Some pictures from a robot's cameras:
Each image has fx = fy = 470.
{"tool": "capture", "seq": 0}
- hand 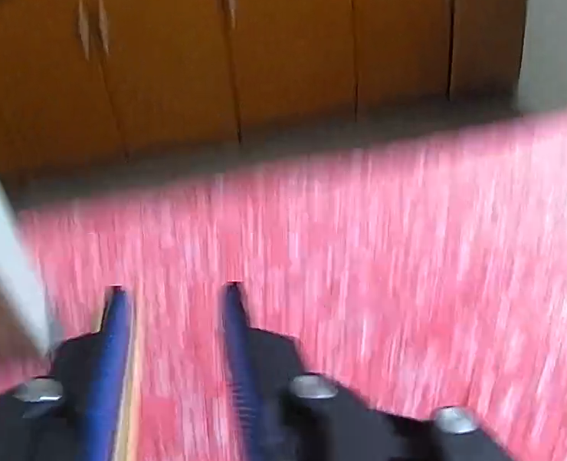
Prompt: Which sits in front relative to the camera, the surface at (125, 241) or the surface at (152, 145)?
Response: the surface at (125, 241)

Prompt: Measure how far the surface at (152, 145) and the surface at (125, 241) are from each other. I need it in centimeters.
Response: ~115 centimeters

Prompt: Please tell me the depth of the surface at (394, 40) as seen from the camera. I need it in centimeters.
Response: ~142 centimeters

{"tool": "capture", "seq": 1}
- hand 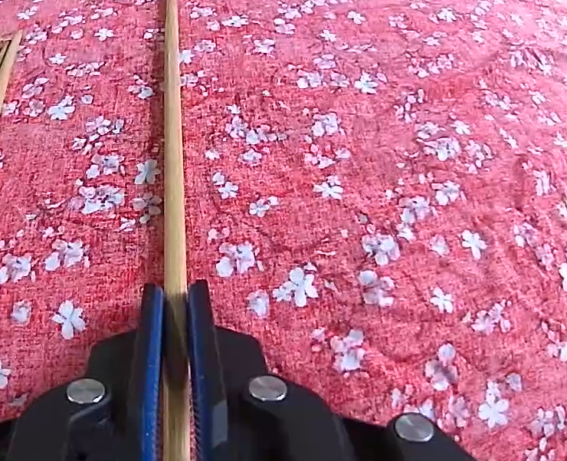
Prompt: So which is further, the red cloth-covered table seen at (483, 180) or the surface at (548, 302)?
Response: the red cloth-covered table seen at (483, 180)

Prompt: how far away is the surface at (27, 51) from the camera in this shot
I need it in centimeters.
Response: ~18 centimeters

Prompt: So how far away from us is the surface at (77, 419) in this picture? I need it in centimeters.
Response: ~6 centimeters

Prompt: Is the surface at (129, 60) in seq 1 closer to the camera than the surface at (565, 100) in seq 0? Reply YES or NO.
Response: YES

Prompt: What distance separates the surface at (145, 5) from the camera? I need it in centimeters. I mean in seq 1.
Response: ~21 centimeters

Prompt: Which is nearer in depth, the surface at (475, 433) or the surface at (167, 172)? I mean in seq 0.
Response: the surface at (475, 433)

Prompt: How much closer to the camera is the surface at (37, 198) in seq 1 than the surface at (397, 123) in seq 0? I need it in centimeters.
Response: 150 centimeters

